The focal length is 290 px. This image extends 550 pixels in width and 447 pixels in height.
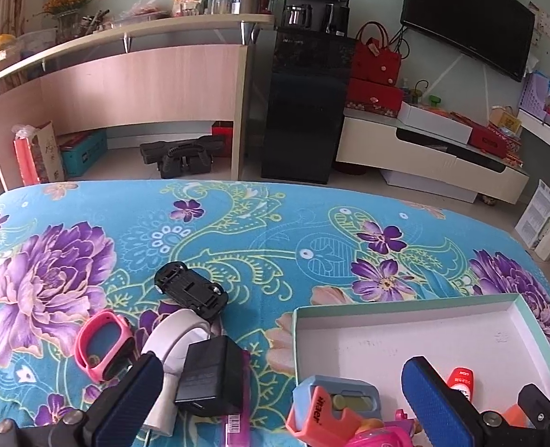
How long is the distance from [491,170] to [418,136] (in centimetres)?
53.4

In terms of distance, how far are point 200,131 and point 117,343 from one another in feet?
4.913

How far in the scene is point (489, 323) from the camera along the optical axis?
245 mm

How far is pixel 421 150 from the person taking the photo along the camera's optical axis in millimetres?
1253

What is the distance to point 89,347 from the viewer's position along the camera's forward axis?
0.193 m

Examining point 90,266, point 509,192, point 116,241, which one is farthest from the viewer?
point 509,192

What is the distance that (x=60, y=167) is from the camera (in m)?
1.166

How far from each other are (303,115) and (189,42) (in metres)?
0.773

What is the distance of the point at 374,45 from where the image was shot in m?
1.167

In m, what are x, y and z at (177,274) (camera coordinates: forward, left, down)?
(0.248, 0.089, 0.044)

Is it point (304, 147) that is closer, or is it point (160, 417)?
point (160, 417)

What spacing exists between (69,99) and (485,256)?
5.932ft

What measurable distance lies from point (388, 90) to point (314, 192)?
118.0 centimetres

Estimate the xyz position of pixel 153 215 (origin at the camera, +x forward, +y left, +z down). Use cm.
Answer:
(33.7, 15.1, -1.4)

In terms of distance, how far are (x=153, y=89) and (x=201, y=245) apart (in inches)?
49.56

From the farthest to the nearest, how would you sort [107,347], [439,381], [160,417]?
[107,347] → [160,417] → [439,381]

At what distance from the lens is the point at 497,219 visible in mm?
1408

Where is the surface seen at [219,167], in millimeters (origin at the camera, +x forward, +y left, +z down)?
(1330, 261, -269)

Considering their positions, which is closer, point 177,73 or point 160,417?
point 160,417

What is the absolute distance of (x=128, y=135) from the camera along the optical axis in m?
1.524

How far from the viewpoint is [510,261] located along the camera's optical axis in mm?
342

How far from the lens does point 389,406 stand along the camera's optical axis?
176mm
